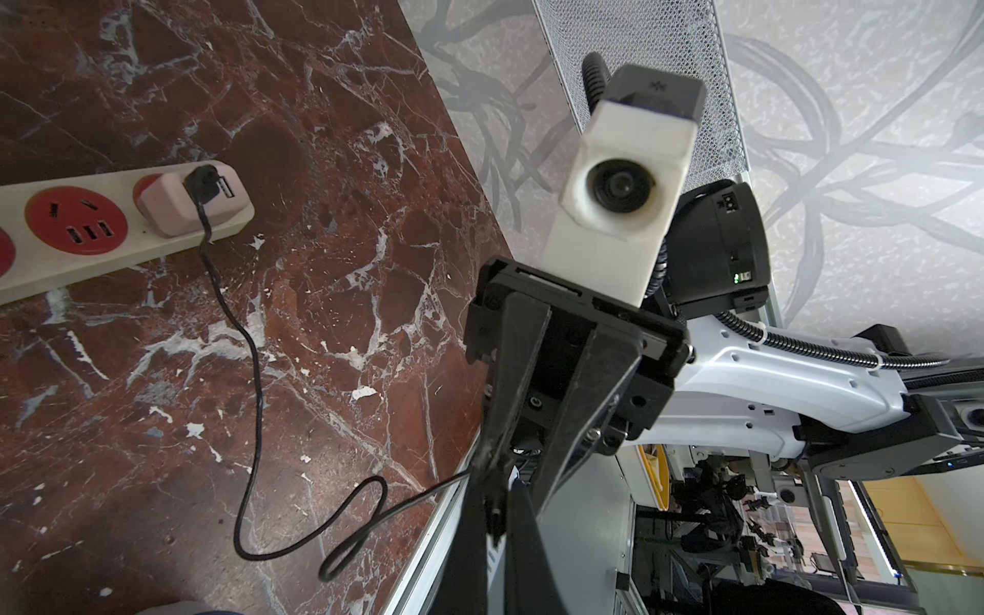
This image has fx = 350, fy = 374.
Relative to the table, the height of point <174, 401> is 0.0 centimeters.
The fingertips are 24.5 centimeters off the table.
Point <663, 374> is 27.9 centimeters above the table.
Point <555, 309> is 25.0 centimeters above the table.
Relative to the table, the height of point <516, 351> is 24.0 centimeters.
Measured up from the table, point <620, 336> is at 27.3 centimeters.
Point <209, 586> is 0.0 centimeters above the table.
